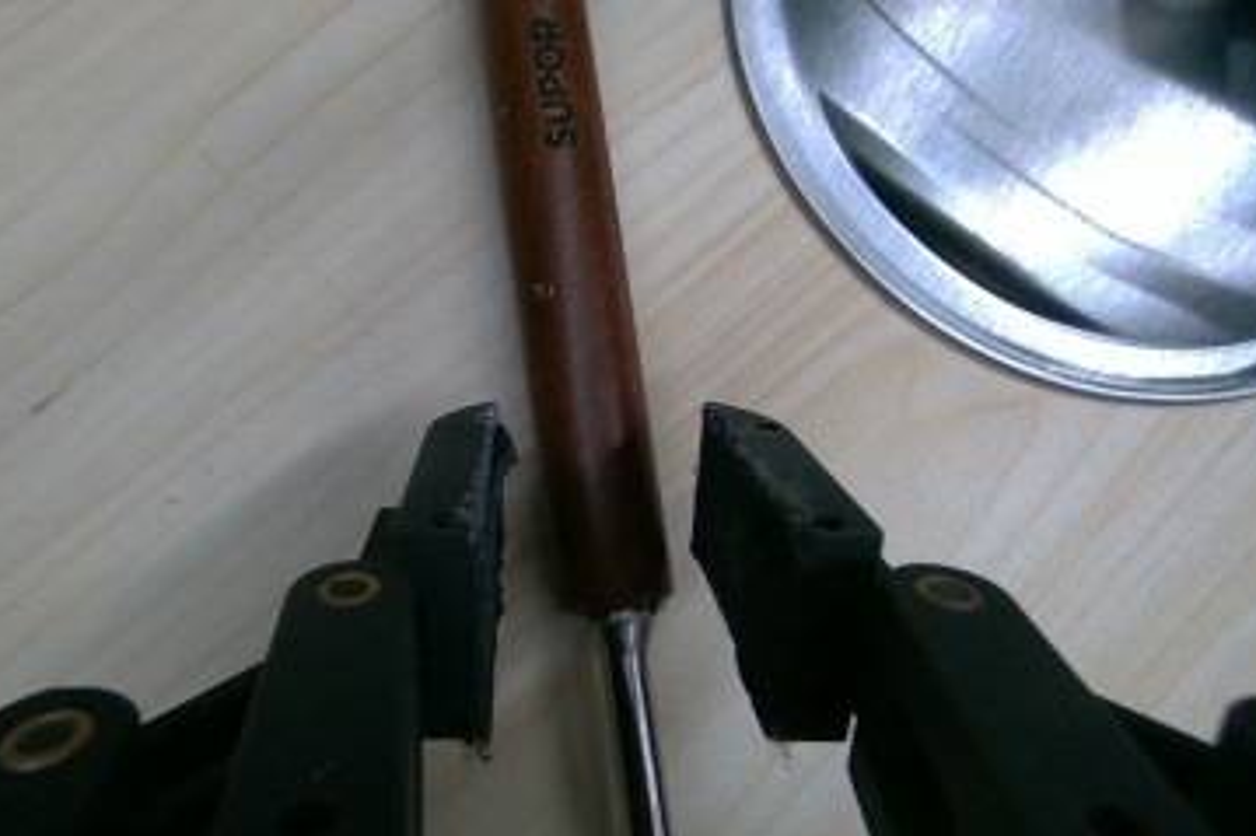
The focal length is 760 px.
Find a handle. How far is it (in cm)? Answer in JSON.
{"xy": [582, 316], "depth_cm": 11.7}
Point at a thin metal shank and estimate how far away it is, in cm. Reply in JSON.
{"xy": [638, 718], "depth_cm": 11.3}
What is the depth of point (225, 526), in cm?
12.0
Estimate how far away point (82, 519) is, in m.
0.119
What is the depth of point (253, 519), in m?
0.120
